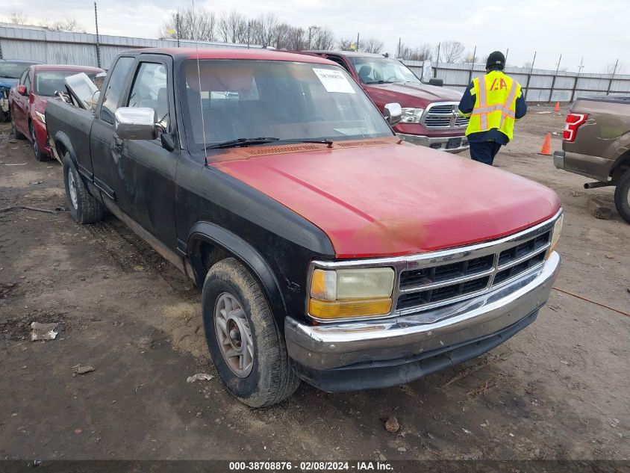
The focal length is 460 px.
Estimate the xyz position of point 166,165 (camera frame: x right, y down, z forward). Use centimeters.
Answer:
(-94, -45, 294)

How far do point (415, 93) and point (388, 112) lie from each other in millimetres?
4577

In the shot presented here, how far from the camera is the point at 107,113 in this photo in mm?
4030

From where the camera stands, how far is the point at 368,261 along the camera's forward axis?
194cm

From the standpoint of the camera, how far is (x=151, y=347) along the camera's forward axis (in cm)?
317

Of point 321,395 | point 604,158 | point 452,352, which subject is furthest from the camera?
point 604,158

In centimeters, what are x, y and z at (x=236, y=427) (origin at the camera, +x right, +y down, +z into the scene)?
(-42, 102, 249)

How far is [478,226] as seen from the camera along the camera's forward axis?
2173 mm

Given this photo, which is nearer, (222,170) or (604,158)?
(222,170)

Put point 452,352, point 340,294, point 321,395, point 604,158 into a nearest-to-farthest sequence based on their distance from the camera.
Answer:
1. point 340,294
2. point 452,352
3. point 321,395
4. point 604,158

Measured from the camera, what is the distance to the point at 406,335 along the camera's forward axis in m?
2.02

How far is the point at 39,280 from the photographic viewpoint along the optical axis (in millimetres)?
4045

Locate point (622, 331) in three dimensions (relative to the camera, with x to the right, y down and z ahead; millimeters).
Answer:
(2407, 743, 3635)

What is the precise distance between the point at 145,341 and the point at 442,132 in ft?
21.1

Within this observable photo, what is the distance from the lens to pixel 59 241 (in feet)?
16.1

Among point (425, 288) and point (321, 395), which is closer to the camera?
point (425, 288)

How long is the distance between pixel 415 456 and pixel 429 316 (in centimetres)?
79

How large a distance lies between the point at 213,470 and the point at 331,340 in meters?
0.93

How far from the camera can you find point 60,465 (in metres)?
2.22

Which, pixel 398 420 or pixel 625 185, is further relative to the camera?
pixel 625 185

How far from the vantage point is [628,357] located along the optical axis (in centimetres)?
330

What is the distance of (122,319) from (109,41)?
20.6 m

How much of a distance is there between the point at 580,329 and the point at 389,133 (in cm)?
215
